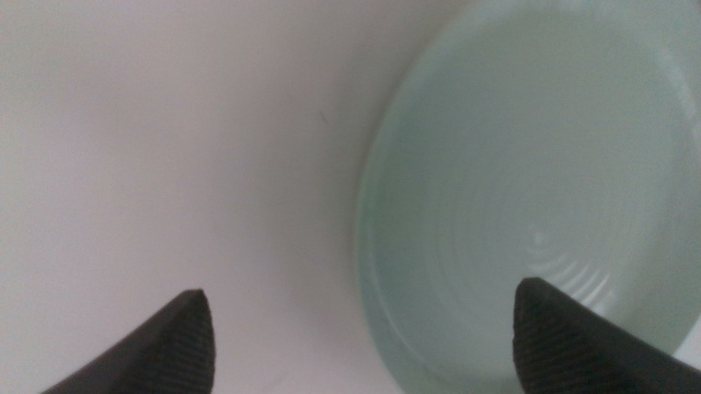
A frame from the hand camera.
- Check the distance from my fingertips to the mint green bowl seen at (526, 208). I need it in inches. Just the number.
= 4.4
